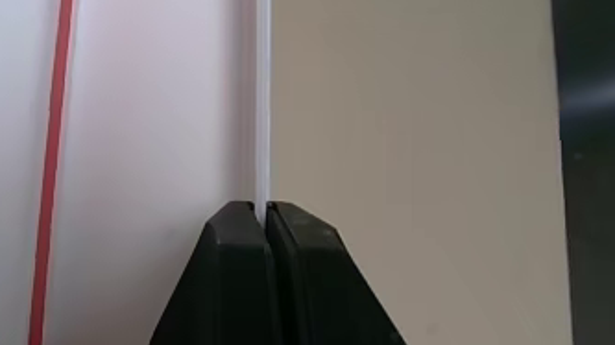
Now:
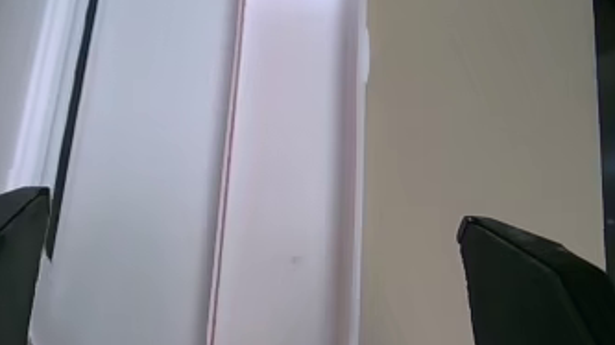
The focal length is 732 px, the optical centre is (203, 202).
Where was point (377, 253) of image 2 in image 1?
hidden
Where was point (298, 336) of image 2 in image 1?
out of view
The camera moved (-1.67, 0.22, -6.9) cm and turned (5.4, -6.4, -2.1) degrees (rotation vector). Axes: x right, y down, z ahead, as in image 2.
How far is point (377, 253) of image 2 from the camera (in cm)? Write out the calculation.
In image 1: hidden, so can't triangulate
Depth by eye ≈ 19.9 cm
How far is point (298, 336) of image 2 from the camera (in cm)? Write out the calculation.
In image 1: out of view, so can't triangulate
Depth by eye ≈ 18.9 cm
